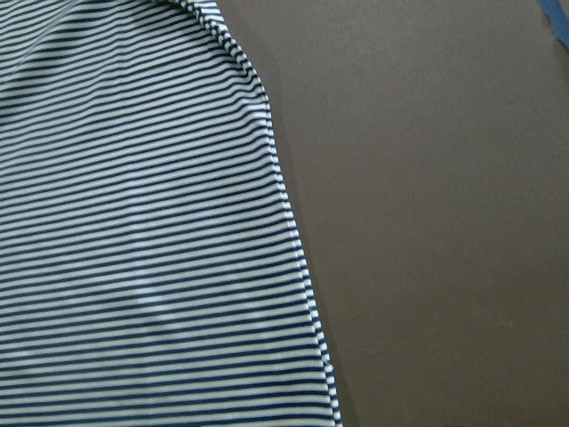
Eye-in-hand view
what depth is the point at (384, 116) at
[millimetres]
259
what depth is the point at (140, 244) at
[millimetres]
280
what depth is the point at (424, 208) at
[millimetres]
243
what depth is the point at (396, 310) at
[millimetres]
237
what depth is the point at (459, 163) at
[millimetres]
243
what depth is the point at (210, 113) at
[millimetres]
287
